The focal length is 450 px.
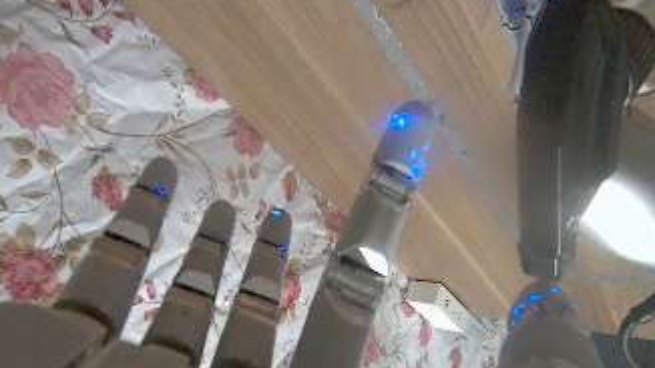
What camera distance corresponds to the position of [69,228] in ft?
1.513

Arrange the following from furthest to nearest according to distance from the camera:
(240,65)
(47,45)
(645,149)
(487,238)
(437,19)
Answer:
(487,238)
(240,65)
(47,45)
(437,19)
(645,149)

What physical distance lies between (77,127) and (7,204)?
0.348ft

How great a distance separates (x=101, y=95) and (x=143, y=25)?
0.098m

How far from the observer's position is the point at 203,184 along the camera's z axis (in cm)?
57.8

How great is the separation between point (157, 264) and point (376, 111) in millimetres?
305

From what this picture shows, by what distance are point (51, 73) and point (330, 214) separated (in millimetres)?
430

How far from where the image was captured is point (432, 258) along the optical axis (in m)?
0.793

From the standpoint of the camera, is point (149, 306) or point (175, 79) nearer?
point (149, 306)

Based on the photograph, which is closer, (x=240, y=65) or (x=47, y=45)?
(x=47, y=45)

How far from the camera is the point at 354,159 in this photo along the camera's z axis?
63.4 centimetres

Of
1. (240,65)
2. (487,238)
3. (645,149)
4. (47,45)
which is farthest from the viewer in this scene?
(487,238)

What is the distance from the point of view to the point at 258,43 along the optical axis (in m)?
0.516

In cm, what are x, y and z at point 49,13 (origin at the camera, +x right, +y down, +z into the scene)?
(-29.2, -16.3, 47.6)

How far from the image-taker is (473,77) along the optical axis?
0.455m

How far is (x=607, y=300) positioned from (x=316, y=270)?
0.438 meters

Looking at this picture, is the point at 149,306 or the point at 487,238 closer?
the point at 149,306

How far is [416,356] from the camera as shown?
34.80 inches

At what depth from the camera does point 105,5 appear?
52.1 cm

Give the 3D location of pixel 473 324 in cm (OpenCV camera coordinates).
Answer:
(30.5, 27.8, 95.3)

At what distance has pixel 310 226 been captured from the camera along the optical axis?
70.3cm

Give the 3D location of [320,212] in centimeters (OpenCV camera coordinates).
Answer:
(-1.4, 4.5, 72.5)

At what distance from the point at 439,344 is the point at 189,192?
0.627 m
